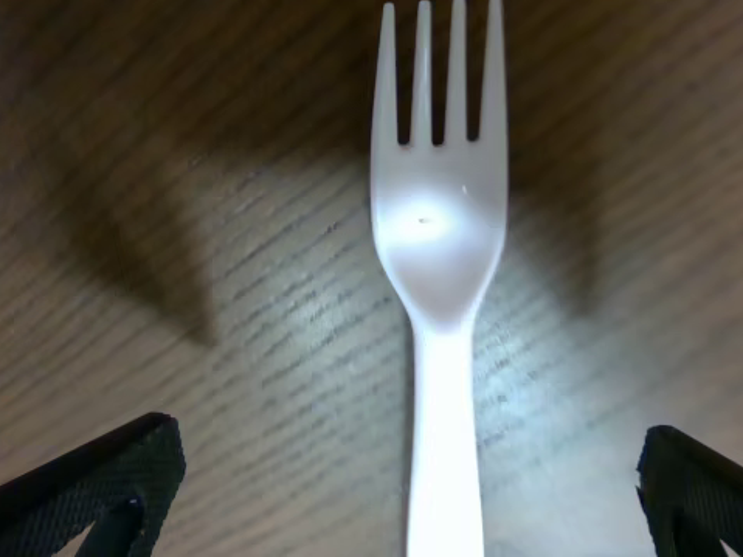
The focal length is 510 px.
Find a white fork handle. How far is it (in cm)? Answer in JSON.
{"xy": [444, 501], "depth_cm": 12.9}
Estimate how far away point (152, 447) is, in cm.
8.9
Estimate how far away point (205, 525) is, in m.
0.14
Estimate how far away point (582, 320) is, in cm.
11.2
